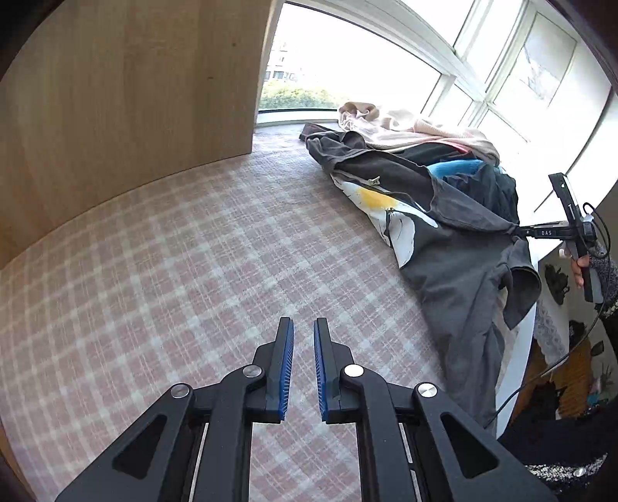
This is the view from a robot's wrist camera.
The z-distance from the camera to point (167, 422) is 4.7 centimetres.
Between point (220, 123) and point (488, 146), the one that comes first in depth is point (220, 123).
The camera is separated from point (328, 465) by 15.3 centimetres.
